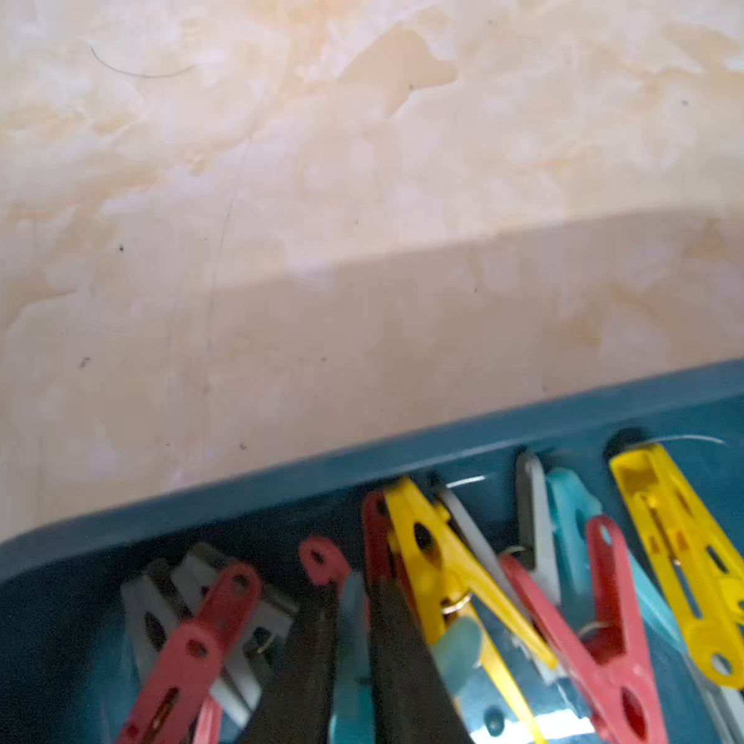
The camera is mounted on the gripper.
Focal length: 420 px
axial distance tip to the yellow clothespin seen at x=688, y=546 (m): 0.018
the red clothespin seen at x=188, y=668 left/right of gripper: left
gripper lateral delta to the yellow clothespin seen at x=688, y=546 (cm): right: 9.2
